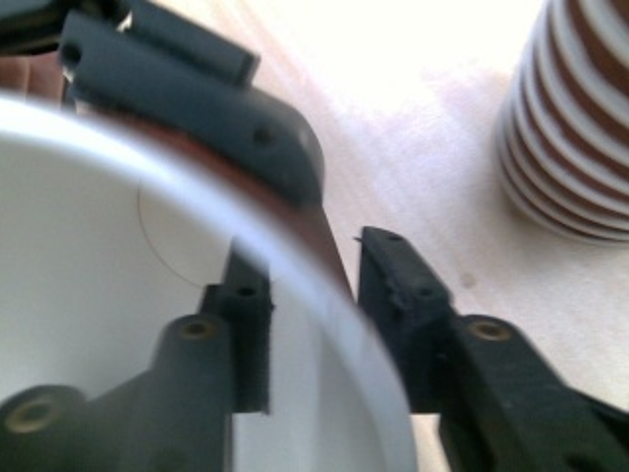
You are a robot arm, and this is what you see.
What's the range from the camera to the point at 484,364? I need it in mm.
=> 66
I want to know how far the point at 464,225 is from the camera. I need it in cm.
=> 19
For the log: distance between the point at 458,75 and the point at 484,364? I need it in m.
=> 0.17
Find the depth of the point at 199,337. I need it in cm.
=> 7
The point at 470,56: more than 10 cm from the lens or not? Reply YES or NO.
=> YES
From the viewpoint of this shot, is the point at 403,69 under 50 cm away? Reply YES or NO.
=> YES
